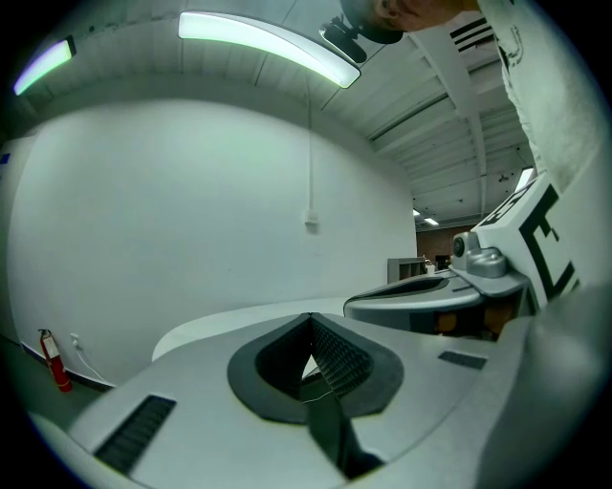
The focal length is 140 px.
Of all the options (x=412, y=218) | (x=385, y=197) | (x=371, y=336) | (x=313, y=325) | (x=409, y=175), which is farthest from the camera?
(x=409, y=175)

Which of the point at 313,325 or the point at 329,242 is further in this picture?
the point at 329,242

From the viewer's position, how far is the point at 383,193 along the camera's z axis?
5.025 feet

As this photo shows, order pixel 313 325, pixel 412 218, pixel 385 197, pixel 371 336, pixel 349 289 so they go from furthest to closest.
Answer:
pixel 412 218 → pixel 385 197 → pixel 349 289 → pixel 313 325 → pixel 371 336

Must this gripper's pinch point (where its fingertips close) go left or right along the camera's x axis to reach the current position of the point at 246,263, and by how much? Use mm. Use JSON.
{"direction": "left", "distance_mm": 360}

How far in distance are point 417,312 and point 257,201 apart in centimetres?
91.1

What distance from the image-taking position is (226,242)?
74.5 centimetres

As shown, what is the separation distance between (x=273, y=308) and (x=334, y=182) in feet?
3.456

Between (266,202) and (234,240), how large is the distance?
0.301 metres

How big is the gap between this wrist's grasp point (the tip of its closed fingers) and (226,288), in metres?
0.793

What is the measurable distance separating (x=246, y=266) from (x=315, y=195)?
27.52 inches

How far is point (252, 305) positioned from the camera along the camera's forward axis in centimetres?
78.3

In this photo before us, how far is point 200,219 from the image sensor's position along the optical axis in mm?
683

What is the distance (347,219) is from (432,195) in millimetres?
3256

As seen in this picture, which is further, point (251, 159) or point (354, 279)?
point (354, 279)

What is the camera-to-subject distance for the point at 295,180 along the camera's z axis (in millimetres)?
978

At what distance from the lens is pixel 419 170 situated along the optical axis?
1980mm

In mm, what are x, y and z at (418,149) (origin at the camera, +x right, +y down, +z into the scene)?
(1590, -1357, 1540)

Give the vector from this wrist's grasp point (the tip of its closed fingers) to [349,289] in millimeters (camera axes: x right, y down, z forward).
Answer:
(345, 334, 1040)

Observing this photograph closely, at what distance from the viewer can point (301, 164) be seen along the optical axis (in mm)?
1017

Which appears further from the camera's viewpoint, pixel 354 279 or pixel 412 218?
pixel 412 218

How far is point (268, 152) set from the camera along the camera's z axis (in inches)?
35.26

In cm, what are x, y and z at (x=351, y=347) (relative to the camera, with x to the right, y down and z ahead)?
(2.2, 5.1, 6.0)

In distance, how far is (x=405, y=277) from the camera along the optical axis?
1477 mm

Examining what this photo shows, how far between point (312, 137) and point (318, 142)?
77mm

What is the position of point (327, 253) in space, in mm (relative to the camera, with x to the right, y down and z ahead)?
(151, 73, 1066)

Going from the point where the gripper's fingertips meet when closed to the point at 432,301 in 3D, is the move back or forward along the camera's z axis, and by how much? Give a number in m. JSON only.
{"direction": "back", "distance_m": 0.043}
